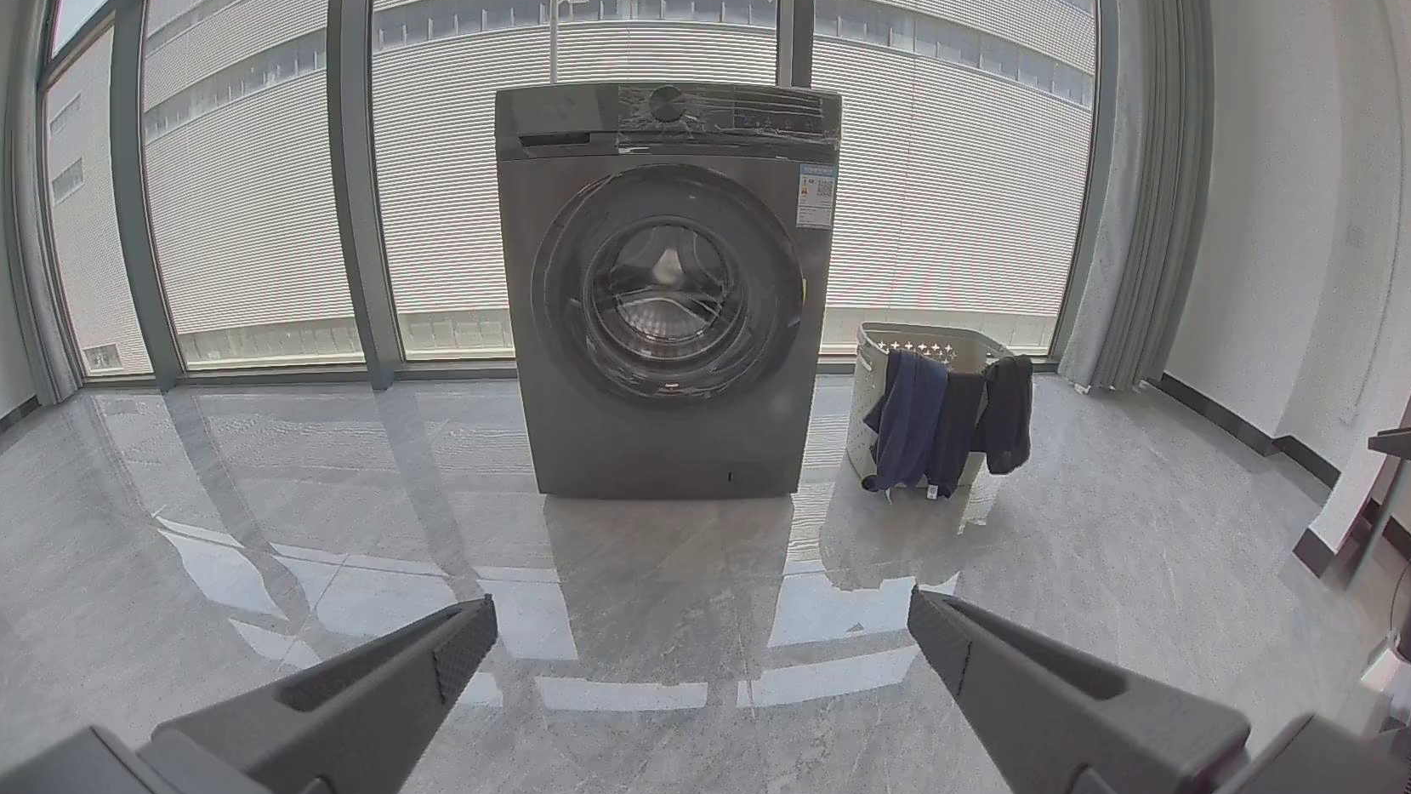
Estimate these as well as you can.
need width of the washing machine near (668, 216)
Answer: 57.4 centimeters
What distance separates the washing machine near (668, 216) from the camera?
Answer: 71.6 centimeters
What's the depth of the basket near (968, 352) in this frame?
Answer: 107.4 centimeters
